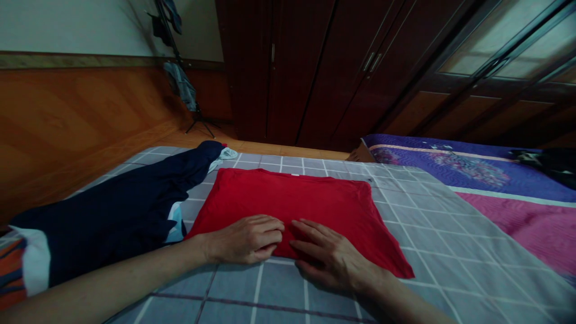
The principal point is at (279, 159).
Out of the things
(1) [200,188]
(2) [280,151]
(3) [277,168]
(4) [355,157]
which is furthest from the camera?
(2) [280,151]

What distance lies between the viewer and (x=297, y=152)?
1694 mm

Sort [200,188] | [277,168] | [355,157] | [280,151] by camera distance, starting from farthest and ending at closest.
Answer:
1. [280,151]
2. [355,157]
3. [277,168]
4. [200,188]

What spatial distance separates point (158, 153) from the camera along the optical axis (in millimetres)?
464

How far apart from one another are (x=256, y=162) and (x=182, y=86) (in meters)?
1.463

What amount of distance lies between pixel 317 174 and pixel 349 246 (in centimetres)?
23.9

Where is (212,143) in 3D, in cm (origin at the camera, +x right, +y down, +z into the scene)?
(-22.9, -7.5, 48.3)

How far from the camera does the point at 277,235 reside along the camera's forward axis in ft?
0.745

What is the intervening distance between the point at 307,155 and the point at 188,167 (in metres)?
1.411

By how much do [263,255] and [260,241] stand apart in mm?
36

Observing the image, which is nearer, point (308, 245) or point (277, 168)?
point (308, 245)

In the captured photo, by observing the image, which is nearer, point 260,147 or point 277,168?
point 277,168

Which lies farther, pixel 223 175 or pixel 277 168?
pixel 277 168

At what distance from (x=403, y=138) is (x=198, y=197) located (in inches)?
54.02

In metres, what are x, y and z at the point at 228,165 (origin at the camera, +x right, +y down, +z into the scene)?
(-0.160, 0.022, 0.451)

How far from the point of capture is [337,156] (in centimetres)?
165.5

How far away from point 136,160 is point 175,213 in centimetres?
29.4

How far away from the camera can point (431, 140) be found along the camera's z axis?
1.027m

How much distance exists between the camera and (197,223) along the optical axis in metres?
0.283

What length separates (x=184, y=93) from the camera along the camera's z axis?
1.340 metres

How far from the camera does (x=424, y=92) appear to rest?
1.066 metres

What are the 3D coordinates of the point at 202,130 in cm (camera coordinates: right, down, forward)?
(-105.8, -53.8, 194.8)

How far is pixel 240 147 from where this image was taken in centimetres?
175.2
